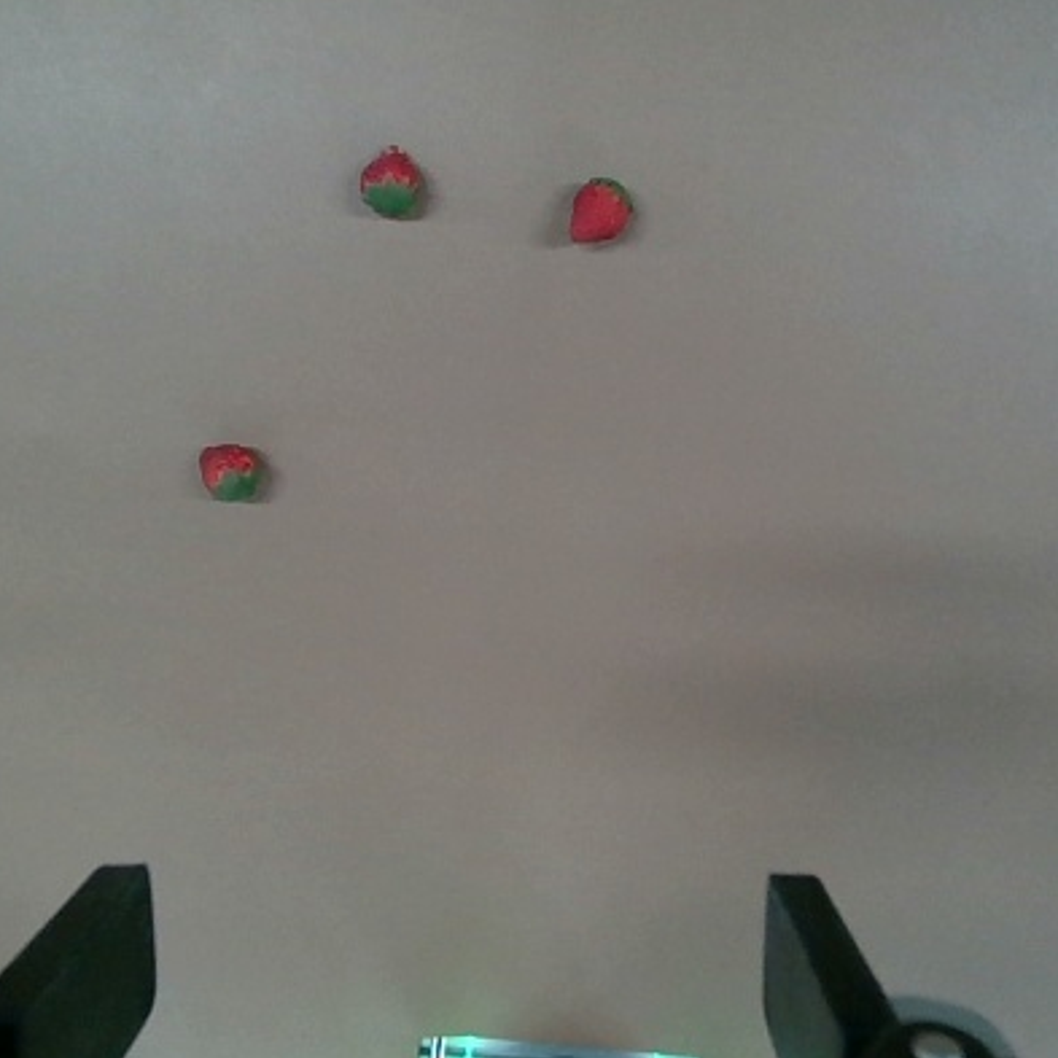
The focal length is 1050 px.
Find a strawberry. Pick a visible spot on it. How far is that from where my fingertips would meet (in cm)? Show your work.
Where the fingertips would meet: at (468, 892), depth ≈ 16.4 cm
Strawberry: at (389, 184), depth ≈ 56.3 cm
Ahead = object depth - fingertip depth = 56.3 - 16.4 = 39.9 cm
Right of the fingertips ≈ -6.9 cm
Down from the fingertips ≈ -23.8 cm
Total distance = √(ahead² + right² + down²) = √(39.9² + (-6.9)² + (-23.8)²) = 47.0 cm
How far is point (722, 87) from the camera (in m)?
0.566
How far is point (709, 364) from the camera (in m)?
0.604
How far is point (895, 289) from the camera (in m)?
0.592
